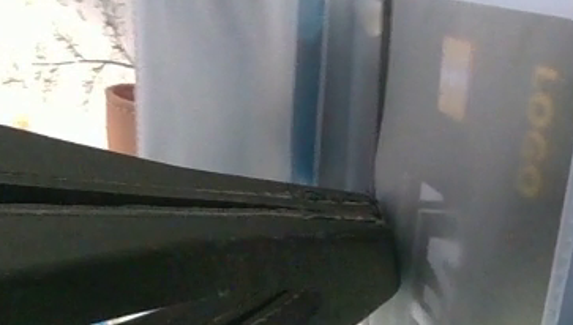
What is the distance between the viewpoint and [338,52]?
0.12 meters

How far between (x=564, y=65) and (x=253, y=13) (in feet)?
0.25

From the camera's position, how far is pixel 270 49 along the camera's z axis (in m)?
0.14

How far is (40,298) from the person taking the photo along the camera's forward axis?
3.44 inches

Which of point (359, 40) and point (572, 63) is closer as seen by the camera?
point (572, 63)

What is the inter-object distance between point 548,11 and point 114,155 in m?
0.07

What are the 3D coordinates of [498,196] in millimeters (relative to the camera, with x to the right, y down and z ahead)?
(28, 5, 88)

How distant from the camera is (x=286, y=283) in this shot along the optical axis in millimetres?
104

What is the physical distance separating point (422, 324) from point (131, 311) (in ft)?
0.15

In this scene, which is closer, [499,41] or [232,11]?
[499,41]

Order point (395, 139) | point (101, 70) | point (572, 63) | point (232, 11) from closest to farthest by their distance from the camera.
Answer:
1. point (572, 63)
2. point (395, 139)
3. point (232, 11)
4. point (101, 70)

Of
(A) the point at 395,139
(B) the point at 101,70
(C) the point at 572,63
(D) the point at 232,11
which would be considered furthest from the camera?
(B) the point at 101,70

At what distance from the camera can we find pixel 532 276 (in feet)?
0.27

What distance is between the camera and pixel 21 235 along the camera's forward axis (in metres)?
0.09

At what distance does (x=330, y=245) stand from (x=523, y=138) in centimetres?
3.5

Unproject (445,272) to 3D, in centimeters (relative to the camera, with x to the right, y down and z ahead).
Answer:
(2.4, 1.7, 10.0)

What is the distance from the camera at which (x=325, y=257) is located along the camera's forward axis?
0.346ft

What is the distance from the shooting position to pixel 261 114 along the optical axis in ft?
0.46

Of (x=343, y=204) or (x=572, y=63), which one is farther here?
(x=343, y=204)

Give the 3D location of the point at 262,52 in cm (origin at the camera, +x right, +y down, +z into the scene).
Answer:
(-0.4, -2.2, 13.8)

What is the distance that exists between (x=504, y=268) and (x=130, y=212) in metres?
0.05

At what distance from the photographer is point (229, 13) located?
14.4 centimetres
